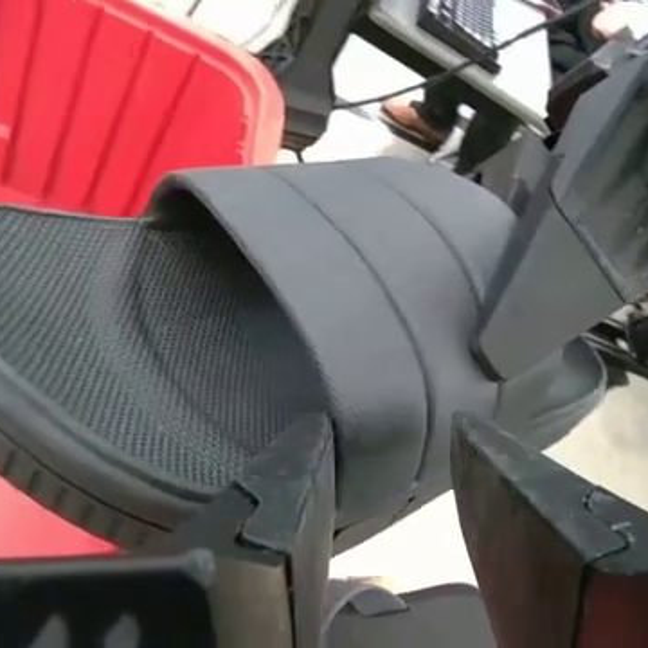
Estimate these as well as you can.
Q: A person facing toward the camera: which side of the strap at 380,459 is the slide at 137,360 on for them, right or left?
A: Right.
Q: With y pointing up, when moving the mouse from the slide at 137,360 to the strap at 380,459, is the vertical offset positive or negative?
A: Negative.
Q: Which half of the photo would a careless crop have to discard to lose the slide at 137,360, left or right?
A: Left.
